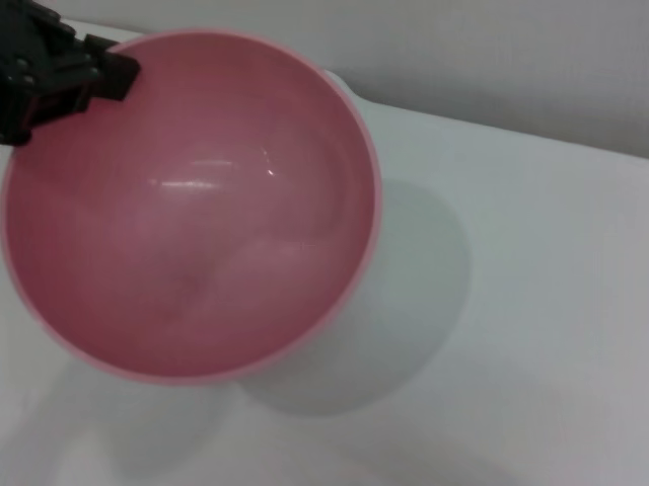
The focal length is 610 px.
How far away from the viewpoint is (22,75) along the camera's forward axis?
0.199m

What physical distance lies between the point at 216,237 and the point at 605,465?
19.7 centimetres

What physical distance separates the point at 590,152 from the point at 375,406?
0.623ft

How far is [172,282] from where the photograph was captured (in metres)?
0.285

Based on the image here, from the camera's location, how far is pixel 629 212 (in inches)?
12.64

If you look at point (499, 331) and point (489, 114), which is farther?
point (489, 114)

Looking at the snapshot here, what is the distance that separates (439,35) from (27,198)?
26.4 cm

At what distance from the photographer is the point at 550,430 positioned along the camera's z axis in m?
0.256

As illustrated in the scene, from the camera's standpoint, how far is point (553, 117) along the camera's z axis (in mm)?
392

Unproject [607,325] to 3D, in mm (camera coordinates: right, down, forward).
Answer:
(126, 37, 284)

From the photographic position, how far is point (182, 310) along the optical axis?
0.277m

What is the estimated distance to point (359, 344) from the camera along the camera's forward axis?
297 millimetres

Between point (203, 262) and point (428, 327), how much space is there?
112mm

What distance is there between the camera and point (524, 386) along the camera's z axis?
269 mm

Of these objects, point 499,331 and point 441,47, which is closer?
point 499,331

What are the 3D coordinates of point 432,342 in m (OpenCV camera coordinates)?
(0.048, 0.046, 0.290)

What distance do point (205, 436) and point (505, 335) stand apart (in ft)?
0.479

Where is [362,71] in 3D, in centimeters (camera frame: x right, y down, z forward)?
(2.3, -12.6, 44.7)

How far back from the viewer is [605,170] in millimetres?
337

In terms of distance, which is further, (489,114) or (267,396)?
(489,114)

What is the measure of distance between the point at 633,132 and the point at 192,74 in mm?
262
